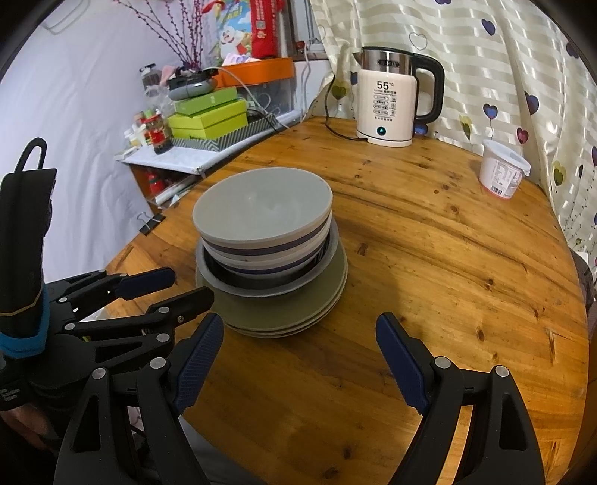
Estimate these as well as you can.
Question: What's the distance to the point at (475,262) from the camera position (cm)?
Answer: Somewhere near 22.9 cm.

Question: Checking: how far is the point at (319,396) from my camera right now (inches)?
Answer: That's 6.4 in.

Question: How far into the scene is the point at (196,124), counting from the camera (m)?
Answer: The depth is 0.497 m.

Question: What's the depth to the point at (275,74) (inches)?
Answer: Close to 22.0 in.

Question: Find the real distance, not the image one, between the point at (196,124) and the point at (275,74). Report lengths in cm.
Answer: Close to 30.3 cm.

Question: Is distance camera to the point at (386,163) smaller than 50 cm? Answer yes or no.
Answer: Yes.

